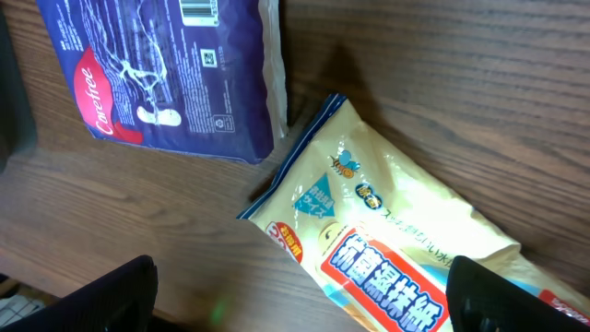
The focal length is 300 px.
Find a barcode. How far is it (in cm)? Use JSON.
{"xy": [201, 13], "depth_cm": 13.2}
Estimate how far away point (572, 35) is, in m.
0.147
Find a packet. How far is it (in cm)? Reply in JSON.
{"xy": [172, 67], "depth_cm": 14.8}
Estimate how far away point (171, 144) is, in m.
0.175
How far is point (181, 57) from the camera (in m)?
0.145
